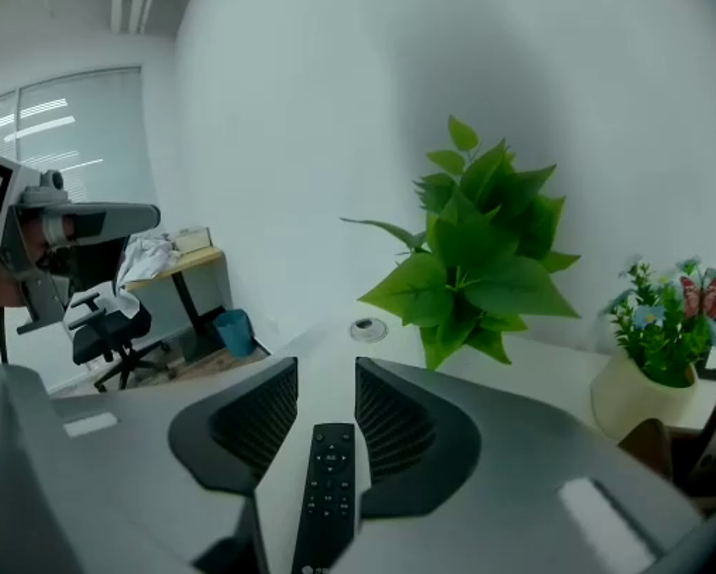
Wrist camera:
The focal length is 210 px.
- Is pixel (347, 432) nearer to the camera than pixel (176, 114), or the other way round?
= pixel (347, 432)
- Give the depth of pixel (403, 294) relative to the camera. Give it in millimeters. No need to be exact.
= 173
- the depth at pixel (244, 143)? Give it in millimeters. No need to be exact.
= 577
